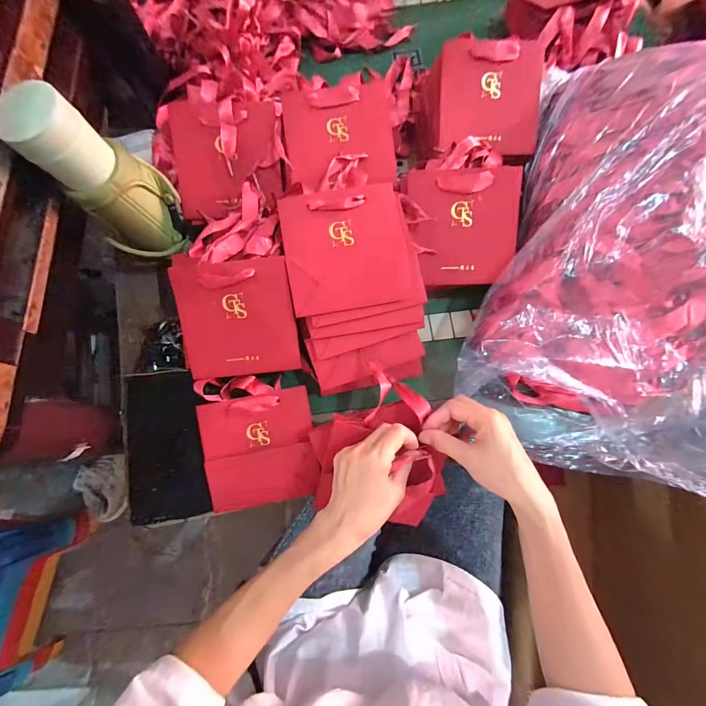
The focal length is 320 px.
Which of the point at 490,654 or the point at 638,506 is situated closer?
the point at 490,654

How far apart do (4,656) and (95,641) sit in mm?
193

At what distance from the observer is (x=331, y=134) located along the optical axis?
0.42 metres

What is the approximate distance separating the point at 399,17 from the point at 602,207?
55.2 cm

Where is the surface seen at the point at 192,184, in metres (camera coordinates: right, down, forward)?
(-0.220, -0.231, 0.438)

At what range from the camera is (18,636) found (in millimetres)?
711

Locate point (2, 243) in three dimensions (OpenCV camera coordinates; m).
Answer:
(-0.342, -0.106, 0.312)

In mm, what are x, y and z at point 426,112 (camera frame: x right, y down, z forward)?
(109, -355, 473)

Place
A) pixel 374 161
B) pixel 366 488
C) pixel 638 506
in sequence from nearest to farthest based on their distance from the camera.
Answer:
pixel 366 488 < pixel 374 161 < pixel 638 506

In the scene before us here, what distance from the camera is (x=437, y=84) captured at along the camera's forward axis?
444 mm

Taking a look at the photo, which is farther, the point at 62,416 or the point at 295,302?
the point at 62,416

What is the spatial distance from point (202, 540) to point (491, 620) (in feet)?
2.43

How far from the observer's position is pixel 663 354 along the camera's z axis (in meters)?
0.36

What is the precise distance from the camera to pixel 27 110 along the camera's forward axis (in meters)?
0.29

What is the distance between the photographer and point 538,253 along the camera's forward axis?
38.0 cm

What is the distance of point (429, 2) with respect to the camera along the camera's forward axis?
601 mm

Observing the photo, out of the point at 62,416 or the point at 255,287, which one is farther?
the point at 62,416

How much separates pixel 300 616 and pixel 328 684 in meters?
0.08

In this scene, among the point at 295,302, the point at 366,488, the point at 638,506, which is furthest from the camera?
the point at 638,506

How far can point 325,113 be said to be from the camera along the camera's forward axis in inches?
16.24

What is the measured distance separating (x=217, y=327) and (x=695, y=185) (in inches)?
21.66

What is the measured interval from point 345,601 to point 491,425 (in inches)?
12.45

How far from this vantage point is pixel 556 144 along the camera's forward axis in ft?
1.40
